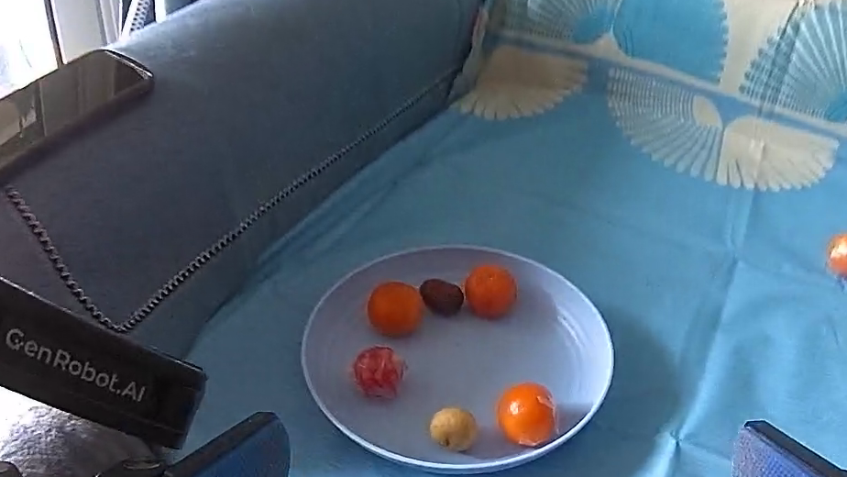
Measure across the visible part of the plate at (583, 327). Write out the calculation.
True span ≈ 19.9 cm
Edges: (301, 366), (613, 354)
Span in the image = sqrt((613 - 301)^2 + (366 - 354)^2) = 312 px
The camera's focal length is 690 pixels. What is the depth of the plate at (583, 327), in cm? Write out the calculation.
Distance from the camera = focal length * true span / span in the image = 690 * 19.9 / 312 = 44.0 cm
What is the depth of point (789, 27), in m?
0.690
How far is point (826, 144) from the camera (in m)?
0.710
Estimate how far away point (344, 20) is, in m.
0.594
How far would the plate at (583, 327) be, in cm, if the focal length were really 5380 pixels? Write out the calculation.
Distance from the camera = focal length * true span / span in the image = 5380 * 19.9 / 312 = 343.1 cm
